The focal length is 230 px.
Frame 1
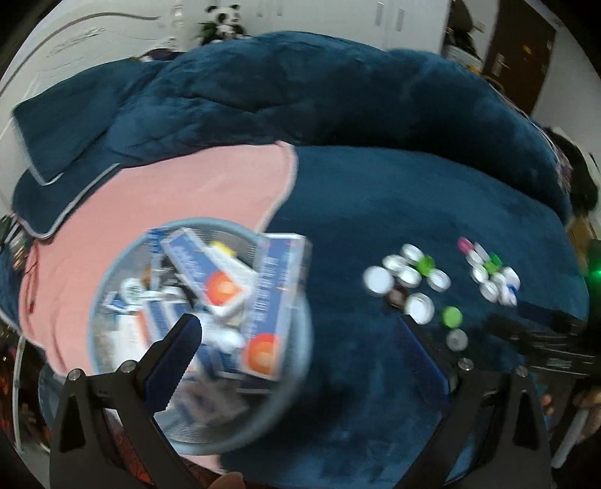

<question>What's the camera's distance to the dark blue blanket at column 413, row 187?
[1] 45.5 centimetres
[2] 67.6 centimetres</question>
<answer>[1] 45.5 centimetres</answer>
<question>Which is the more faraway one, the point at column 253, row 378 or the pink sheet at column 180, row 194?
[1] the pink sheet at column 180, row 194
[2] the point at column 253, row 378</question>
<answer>[1] the pink sheet at column 180, row 194</answer>
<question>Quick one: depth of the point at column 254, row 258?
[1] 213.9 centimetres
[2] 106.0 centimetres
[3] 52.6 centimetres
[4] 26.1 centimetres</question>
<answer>[4] 26.1 centimetres</answer>
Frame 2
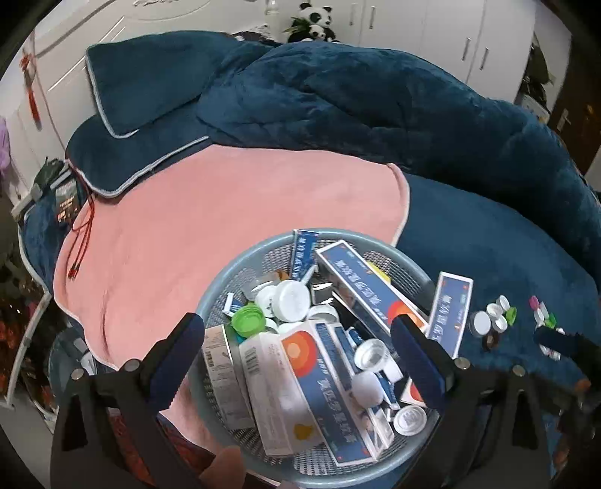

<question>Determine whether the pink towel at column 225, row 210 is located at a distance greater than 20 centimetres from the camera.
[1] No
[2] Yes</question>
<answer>[2] Yes</answer>
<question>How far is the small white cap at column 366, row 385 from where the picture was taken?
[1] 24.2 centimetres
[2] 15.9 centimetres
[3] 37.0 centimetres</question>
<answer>[2] 15.9 centimetres</answer>
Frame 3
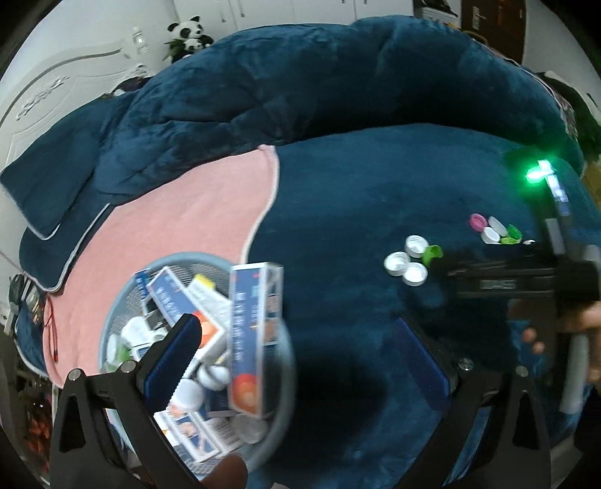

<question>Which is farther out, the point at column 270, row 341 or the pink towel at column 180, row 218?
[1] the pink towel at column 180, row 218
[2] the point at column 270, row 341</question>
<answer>[1] the pink towel at column 180, row 218</answer>
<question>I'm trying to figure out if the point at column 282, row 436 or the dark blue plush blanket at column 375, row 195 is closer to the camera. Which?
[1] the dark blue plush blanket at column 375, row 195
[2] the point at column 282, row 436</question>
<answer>[2] the point at column 282, row 436</answer>
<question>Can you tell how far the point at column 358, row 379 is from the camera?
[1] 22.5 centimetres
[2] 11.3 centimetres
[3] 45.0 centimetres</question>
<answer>[1] 22.5 centimetres</answer>
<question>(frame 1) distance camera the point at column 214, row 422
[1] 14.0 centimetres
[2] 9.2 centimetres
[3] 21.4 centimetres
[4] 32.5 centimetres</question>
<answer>[1] 14.0 centimetres</answer>
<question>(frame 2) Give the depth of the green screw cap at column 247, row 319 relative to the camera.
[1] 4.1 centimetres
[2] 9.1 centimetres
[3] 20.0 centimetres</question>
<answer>[3] 20.0 centimetres</answer>
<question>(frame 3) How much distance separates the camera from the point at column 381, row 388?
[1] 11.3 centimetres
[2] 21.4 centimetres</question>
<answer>[2] 21.4 centimetres</answer>
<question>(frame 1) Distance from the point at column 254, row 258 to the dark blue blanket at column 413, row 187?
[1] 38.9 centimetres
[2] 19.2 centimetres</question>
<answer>[1] 38.9 centimetres</answer>
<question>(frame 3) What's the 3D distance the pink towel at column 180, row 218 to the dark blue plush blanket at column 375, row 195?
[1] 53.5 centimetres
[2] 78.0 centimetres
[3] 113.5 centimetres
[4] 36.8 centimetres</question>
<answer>[4] 36.8 centimetres</answer>
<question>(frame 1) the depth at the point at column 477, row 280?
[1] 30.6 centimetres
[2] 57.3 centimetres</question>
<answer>[1] 30.6 centimetres</answer>
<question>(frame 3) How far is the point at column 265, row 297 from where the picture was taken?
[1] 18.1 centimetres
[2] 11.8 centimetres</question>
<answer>[1] 18.1 centimetres</answer>
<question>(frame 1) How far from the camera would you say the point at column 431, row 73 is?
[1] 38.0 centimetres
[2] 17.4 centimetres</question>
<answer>[1] 38.0 centimetres</answer>
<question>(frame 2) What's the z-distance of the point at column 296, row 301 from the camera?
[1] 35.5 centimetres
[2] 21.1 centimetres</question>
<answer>[2] 21.1 centimetres</answer>
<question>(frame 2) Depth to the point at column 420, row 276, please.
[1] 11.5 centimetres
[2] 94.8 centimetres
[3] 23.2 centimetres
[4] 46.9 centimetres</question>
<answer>[3] 23.2 centimetres</answer>
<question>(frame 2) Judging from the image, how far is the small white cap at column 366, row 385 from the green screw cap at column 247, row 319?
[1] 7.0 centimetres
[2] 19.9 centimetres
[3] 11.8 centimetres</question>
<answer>[3] 11.8 centimetres</answer>
